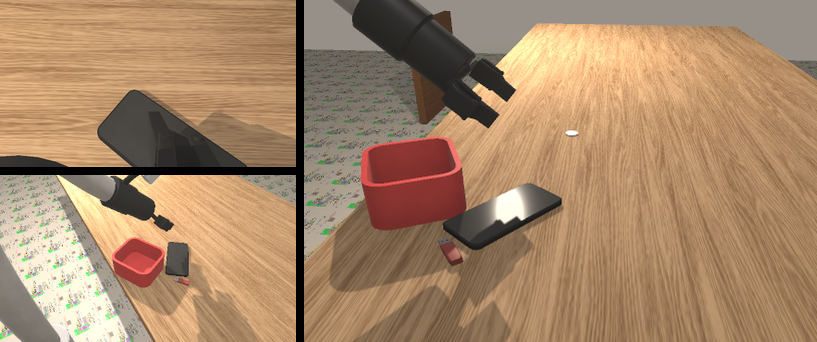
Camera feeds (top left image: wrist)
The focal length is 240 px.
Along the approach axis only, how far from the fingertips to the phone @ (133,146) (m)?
0.078 m.
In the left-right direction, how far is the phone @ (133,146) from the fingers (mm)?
44 mm to the right.
